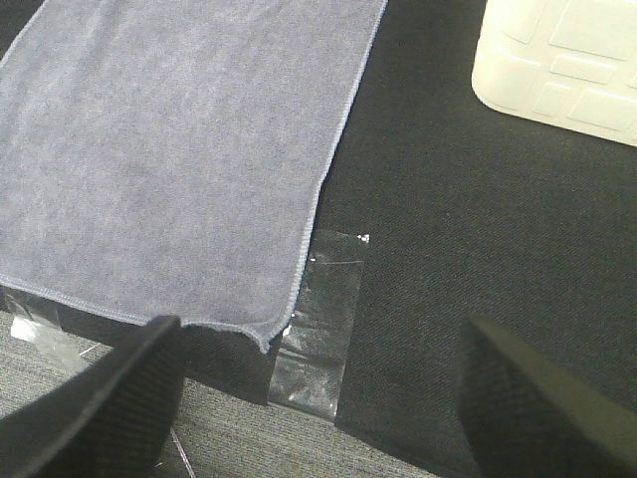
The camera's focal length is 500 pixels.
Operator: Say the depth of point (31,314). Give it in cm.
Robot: 34.8cm.
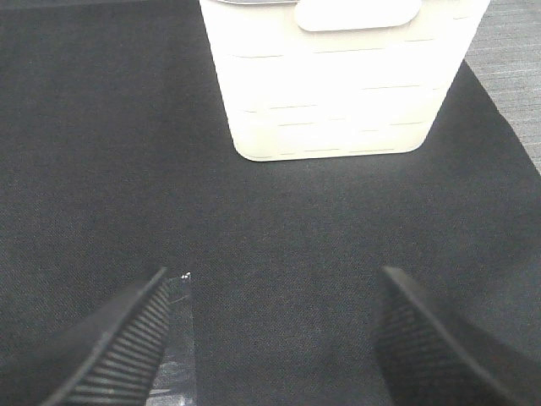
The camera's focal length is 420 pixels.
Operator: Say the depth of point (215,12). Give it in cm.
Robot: 32.0cm.
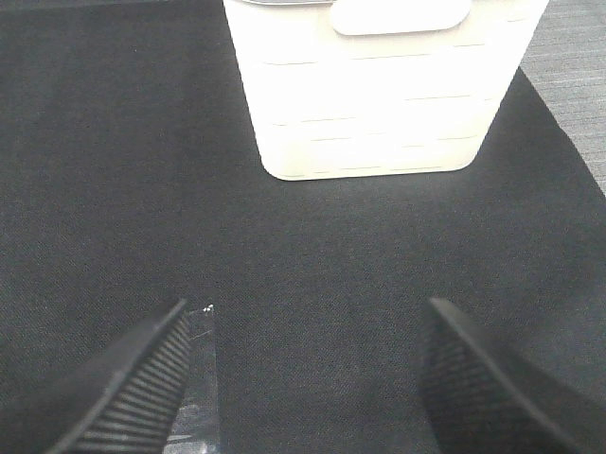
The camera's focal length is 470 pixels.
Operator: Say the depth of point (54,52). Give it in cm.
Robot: 60.1cm.
